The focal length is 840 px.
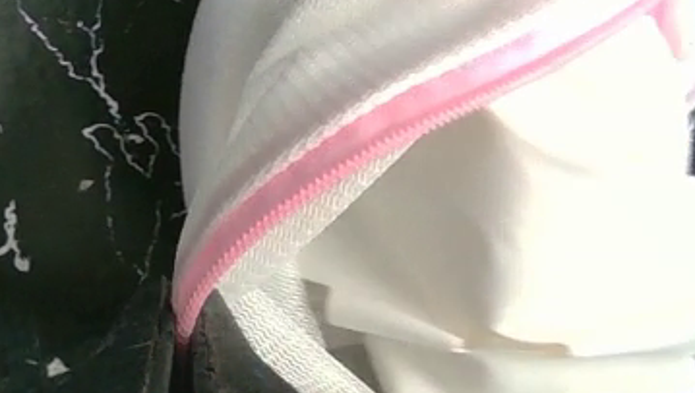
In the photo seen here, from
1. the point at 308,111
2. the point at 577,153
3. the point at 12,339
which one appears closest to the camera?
the point at 308,111

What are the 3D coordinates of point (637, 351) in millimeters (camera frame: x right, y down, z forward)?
(53, 29, 168)

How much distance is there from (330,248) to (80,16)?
6.7 centimetres

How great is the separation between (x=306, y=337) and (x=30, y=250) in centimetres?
6.0

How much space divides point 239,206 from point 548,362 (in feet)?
0.260

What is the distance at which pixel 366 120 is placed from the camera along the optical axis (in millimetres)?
118

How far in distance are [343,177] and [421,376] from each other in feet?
0.184

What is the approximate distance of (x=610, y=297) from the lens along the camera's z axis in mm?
160

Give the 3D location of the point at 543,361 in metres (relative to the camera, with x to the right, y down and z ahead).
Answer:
(0.036, 0.031, 0.167)

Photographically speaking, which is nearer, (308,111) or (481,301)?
(308,111)

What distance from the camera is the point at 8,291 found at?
16.5 cm

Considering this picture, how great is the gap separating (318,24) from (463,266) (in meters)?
0.053

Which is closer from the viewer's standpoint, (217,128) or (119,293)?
(217,128)

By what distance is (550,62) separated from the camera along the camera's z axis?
0.417 ft

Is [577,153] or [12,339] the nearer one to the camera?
[577,153]

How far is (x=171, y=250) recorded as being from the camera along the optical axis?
0.196 m

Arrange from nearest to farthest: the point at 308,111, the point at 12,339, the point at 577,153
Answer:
1. the point at 308,111
2. the point at 577,153
3. the point at 12,339

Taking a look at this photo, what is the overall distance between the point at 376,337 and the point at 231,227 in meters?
0.063

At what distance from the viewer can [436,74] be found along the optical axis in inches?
4.73

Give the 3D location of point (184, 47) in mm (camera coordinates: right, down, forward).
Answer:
(-36, -33, 182)

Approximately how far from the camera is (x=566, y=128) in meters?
0.148

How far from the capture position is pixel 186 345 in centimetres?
11.4

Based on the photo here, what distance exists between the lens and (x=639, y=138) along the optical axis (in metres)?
0.157
